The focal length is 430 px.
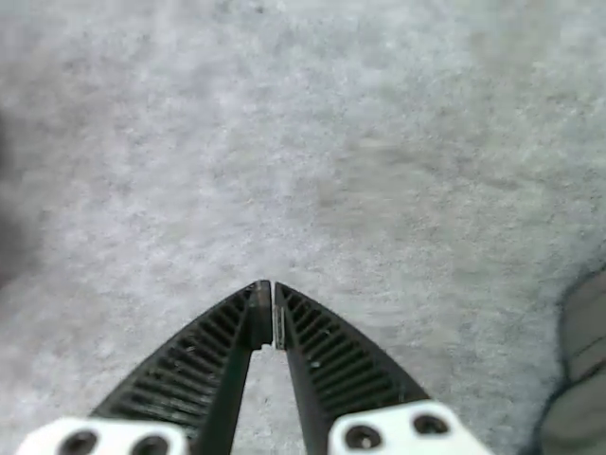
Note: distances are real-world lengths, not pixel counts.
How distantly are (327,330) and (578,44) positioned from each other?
0.122 metres

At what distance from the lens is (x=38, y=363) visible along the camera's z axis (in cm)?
16.5

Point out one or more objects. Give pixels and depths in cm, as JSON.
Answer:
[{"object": "bare grey felt table", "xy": [379, 142], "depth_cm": 14.5}]

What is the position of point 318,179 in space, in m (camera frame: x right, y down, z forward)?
(0.009, -0.015, 0.148)

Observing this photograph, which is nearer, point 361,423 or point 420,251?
point 361,423

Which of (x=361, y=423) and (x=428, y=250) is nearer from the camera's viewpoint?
(x=361, y=423)

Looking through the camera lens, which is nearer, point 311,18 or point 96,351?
point 311,18

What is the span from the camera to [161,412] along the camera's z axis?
0.264ft

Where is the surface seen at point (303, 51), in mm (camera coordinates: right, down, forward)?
(3, -54, 137)

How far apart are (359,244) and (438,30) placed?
74 millimetres

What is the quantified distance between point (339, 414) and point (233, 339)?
3.3 centimetres

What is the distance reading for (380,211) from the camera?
152mm

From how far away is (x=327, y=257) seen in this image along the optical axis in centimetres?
15.7

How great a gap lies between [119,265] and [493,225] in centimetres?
13.5

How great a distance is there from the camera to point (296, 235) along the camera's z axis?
0.505 feet

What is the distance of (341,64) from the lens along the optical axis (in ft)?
0.454

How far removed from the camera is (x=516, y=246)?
157mm

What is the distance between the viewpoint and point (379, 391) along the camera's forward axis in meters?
0.085
